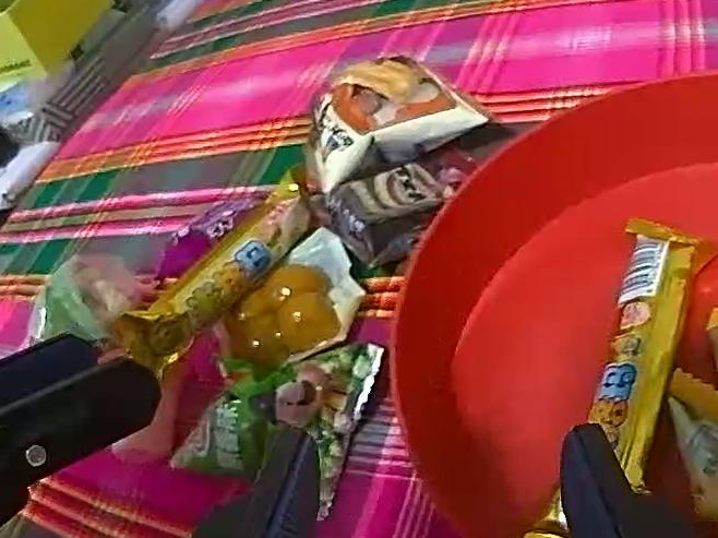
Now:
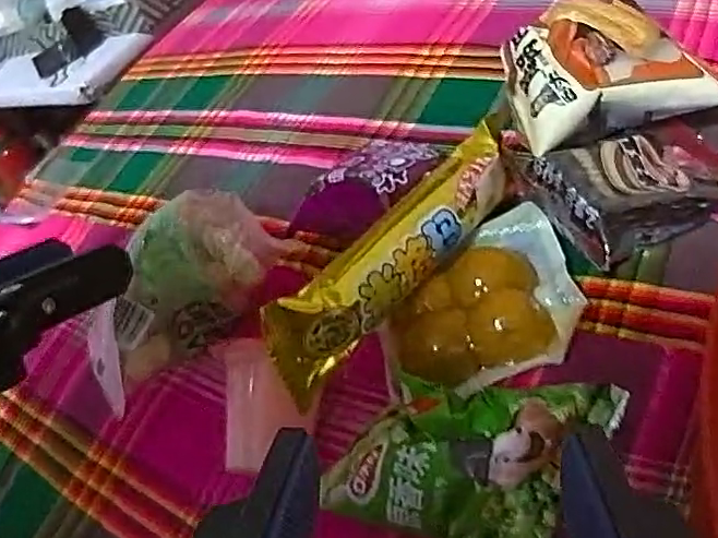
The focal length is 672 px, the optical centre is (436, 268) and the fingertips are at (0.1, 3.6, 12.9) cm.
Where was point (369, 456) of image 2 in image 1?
[204, 420]
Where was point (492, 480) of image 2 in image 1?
[281, 420]
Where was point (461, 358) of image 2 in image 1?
[273, 347]
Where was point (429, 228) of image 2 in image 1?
[241, 255]
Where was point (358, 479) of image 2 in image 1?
[198, 438]
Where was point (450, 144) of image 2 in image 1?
[270, 195]
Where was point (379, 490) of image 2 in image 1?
[210, 443]
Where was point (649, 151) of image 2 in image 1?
[422, 174]
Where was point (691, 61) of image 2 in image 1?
[452, 97]
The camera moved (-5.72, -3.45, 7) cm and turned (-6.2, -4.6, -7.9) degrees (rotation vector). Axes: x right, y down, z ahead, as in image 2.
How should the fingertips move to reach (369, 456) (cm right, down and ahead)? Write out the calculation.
In image 1: (204, 420)
Lens distortion: large, but it mostly cancels out here
Corrected for the turn = (204, 420) rotated by (6.2, 4.6, 7.9) degrees = (253, 314)
Disparity in y = 314 - 456 = -142 px
Pixels from centre = 314 - 268 = 46 px
Depth = (focal length * move down - pixels from centre * move ahead) / disparity = (672 * (-3.45) - 46 * 7) / (-142) = (-2318.4 - 322) / (-142) = -2640.4 / (-142) = 18.6 cm
Right of the camera ≈ -1.9 cm
Down from the camera ≈ 5.4 cm
From the fingertips = (right, down, depth) - fingertips = (-1.9, 5.4, 18.6) - (0.1, 3.6, 12.9) = (-2.0, 1.8, 5.7) cm
Between the fingers? no
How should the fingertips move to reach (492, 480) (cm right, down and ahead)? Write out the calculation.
In image 1: (281, 420)
Lens distortion: small
Corrected for the turn = (281, 420) rotated by (6.2, 4.6, 7.9) degrees = (325, 325)
Disparity in x = 325 - 492 = -167 px
Pixels from centre = 325 - 436 = -111 px
Depth = (focal length * move right - pixels from centre * move ahead) / disparity = (672 * (-5.72) - (-111) * 7) / (-167) = (-3843.84 - (-777)) / (-167) = -3066.84 / (-167) = 18.4 cm
Right of the camera ≈ 1.6 cm
Down from the camera ≈ 6.0 cm
From the fingertips = (right, down, depth) - fingertips = (1.6, 6.0, 18.4) - (0.1, 3.6, 12.9) = (1.5, 2.4, 5.5) cm
Between the fingers? no
